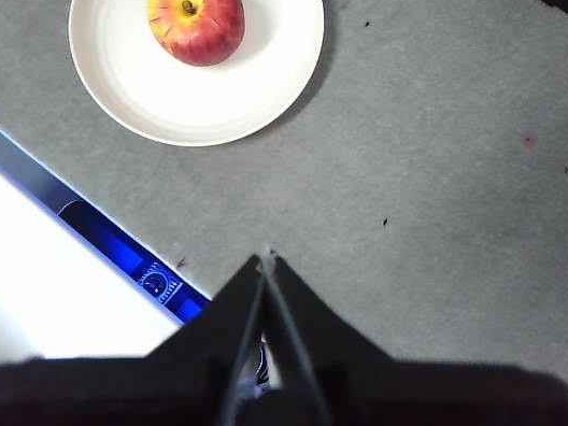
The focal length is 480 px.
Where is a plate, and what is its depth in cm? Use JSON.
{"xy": [172, 102], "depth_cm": 38.8}
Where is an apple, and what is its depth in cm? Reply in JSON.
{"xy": [194, 1], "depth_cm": 34.1}
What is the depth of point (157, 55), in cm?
39.5
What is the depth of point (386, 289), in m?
0.372
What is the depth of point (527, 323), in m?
0.367
